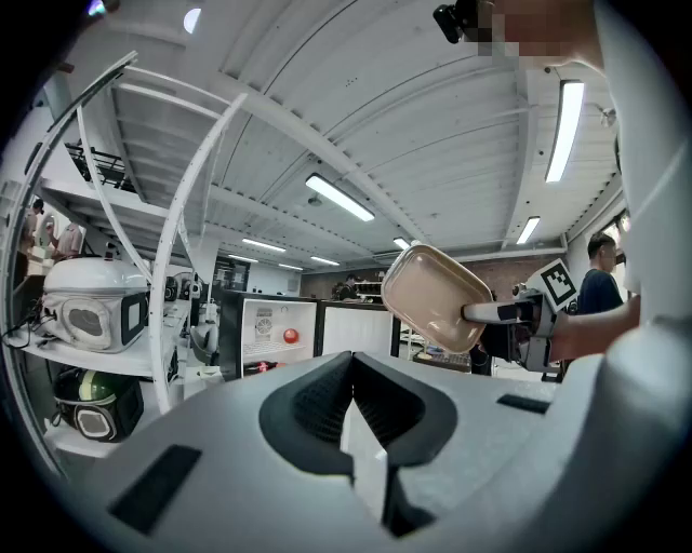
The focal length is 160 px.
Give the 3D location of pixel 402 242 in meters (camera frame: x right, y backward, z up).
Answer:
(1.170, -3.366, 0.678)

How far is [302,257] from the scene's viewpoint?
199.06 inches

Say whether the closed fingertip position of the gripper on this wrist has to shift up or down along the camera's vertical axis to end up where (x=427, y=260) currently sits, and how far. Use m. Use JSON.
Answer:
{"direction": "up", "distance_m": 0.075}

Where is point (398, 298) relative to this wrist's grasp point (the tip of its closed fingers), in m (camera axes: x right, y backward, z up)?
(0.070, -0.135, 0.015)

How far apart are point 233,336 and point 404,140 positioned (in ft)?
7.039

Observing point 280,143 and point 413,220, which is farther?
point 413,220

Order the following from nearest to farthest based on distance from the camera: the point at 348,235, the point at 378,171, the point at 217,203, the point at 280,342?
the point at 280,342
the point at 378,171
the point at 217,203
the point at 348,235

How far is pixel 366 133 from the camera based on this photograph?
4.475 ft

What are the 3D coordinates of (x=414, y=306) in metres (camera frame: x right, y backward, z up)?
(0.103, -0.239, -0.050)

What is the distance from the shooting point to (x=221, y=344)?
2.214 ft

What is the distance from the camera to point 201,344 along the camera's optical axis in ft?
4.105

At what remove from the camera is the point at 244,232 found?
13.376ft

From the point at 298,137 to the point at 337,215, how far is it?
1.946 metres

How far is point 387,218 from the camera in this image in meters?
3.110

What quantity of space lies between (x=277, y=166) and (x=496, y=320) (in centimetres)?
254.5

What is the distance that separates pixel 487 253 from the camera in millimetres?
3671

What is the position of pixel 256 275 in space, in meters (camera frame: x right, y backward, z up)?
(-2.913, -4.802, -0.064)

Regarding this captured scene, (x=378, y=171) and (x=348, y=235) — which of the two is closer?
(x=378, y=171)

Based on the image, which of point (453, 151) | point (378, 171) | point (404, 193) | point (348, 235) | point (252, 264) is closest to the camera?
point (453, 151)

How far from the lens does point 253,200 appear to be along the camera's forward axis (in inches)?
103.76

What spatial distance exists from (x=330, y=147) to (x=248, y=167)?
49.61 inches

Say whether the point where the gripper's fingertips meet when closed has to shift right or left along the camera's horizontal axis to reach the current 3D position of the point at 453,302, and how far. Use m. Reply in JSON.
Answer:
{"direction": "right", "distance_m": 0.161}

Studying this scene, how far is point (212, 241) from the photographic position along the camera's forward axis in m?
4.079

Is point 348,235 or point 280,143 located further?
point 348,235

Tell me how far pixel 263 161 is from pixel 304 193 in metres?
0.853

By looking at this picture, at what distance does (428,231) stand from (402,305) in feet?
12.482

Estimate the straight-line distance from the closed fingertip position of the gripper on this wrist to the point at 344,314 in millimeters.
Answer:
705
